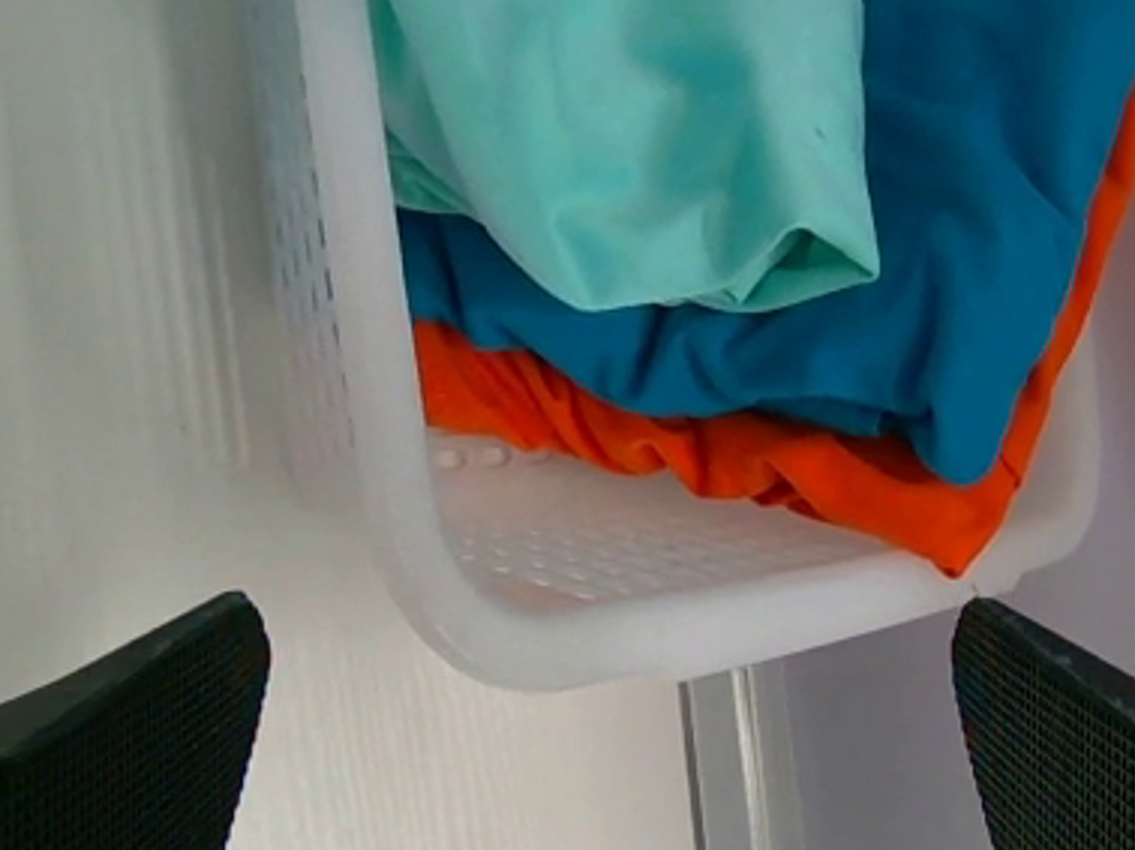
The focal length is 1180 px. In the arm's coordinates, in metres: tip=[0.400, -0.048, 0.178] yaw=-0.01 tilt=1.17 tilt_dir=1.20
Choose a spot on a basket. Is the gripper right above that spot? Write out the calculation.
Basket: pixel (547, 572)
Where the gripper would land: (172, 645)
Gap right in the picture ~ 0.056 m
Gap up in the picture ~ 0.016 m
Picture right, in the arm's axes = (cos(yaw), sin(yaw)) = (cos(-0.01), sin(-0.01)) = (1.000, -0.010)
Picture up, in the arm's axes = (-sin(yaw), cos(yaw)) = (0.010, 1.000)
Move = gap right * picture right + gap up * picture up = 0.056 * (1.000, -0.010) + 0.016 * (0.010, 1.000) = (0.056, 0.015) m
Target = tip + move = (0.400, -0.048) + (0.056, 0.015) = (0.456, -0.033) m
Distance to move = sqrt(0.056**2 + 0.015**2) = 0.058 m
Lined up (within 0.02 m)? 0.058 >= 0.02, so no
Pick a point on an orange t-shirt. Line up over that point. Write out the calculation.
Orange t-shirt: pixel (869, 485)
Where the gripper would land: (172, 645)
Gap right in the picture ~ 0.138 m
Gap up in the picture ~ 0.041 m
Picture right, in the arm's axes = (cos(yaw), sin(yaw)) = (cos(-0.01), sin(-0.01)) = (1.000, -0.010)
Picture up, in the arm's axes = (-sin(yaw), cos(yaw)) = (0.010, 1.000)
Move = gap right * picture right + gap up * picture up = 0.138 * (1.000, -0.010) + 0.041 * (0.010, 1.000) = (0.138, 0.040) m
Target = tip + move = (0.400, -0.048) + (0.138, 0.040) = (0.538, -0.008) m
Distance to move = sqrt(0.138**2 + 0.040**2) = 0.144 m
Lined up before moving (within 0.02 m)? 0.144 >= 0.02, so no
